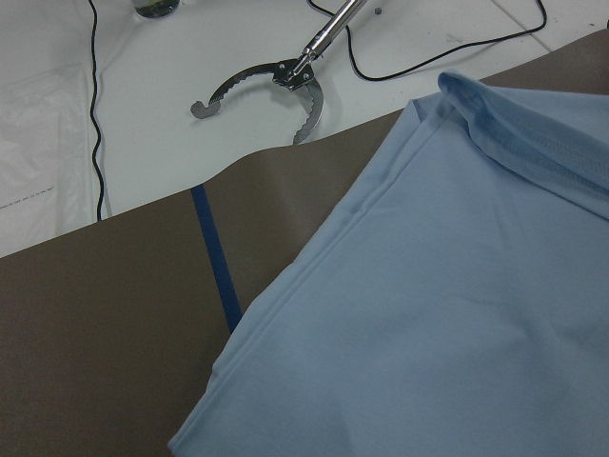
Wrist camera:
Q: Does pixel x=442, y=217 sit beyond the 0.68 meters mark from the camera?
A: no
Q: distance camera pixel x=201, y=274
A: Roughly 29.1 centimeters.
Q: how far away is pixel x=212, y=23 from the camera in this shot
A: 62.3 centimeters.
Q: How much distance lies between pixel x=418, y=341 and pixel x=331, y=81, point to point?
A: It's about 37.0 centimeters.
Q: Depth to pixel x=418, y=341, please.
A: Estimated at 24.8 centimeters.
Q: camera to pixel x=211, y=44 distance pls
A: Looks like 59.8 centimeters.
